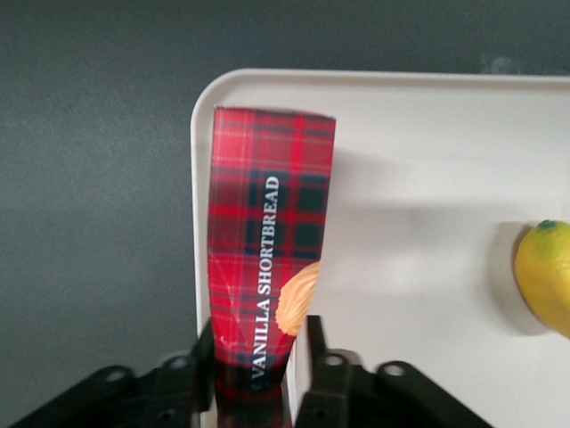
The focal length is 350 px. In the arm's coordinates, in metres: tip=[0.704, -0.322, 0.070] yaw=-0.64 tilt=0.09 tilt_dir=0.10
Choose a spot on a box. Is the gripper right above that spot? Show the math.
Box: pixel (267, 215)
Going straight down, the gripper lands at: (261, 329)
Error right in the image ~ 0.003 m
Error up in the image ~ 0.058 m
Image right, in the arm's axes = (cos(yaw), sin(yaw)) = (cos(-0.64), sin(-0.64)) = (0.802, -0.597)
Image up, in the arm's axes = (-sin(yaw), cos(yaw)) = (0.597, 0.802)
Move = error right * image right + error up * image up = 0.003 * (0.802, -0.597) + 0.058 * (0.597, 0.802) = (0.037, 0.045) m
New position = tip + move = (0.704, -0.322) + (0.037, 0.045) = (0.741, -0.277) m
Distance to move = sqrt(0.037**2 + 0.045**2) = 0.058 m
Lined up (within 0.02 m)? 0.058 >= 0.02, so no
